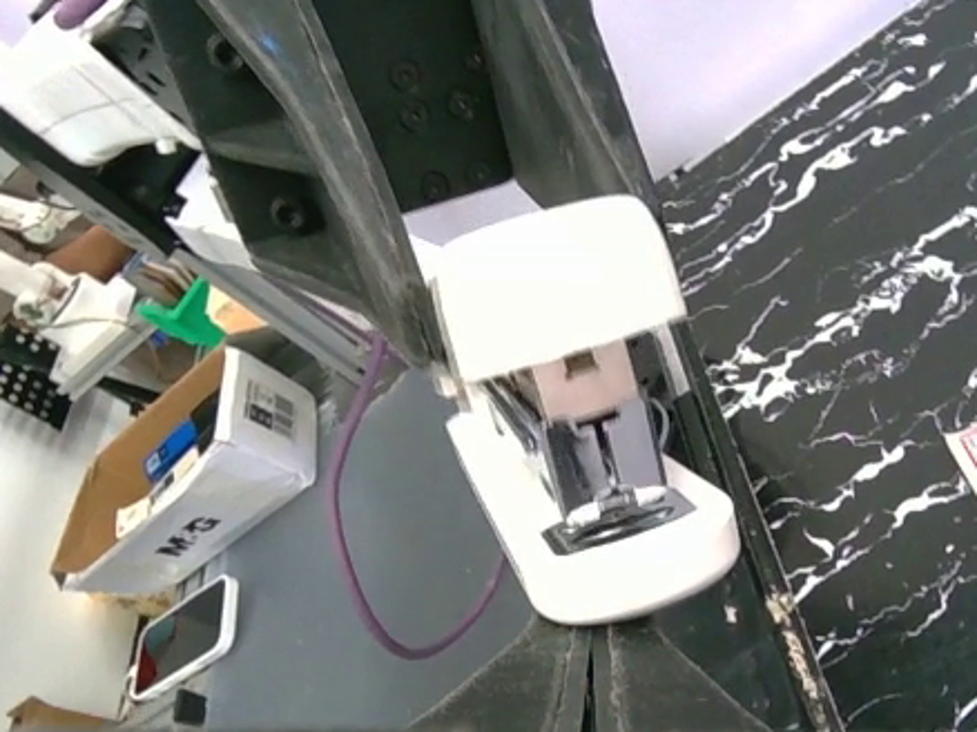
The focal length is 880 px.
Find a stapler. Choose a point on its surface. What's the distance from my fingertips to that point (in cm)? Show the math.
Where the fingertips would meet: pixel (594, 583), depth ~ 14.9 cm
Stapler: pixel (614, 534), depth ~ 12.7 cm
Forward = object depth - fingertip depth = 12.7 - 14.9 = -2.2 cm
Right of the fingertips ~ 0.3 cm
Down from the fingertips ~ -1.0 cm
Total distance = sqrt(forward**2 + right**2 + down**2) = sqrt((-2.2)**2 + 0.3**2 + (-1.0)**2) = 2.4 cm
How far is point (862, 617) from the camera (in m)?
0.428
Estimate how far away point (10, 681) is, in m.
2.171
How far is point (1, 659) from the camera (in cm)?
218.1
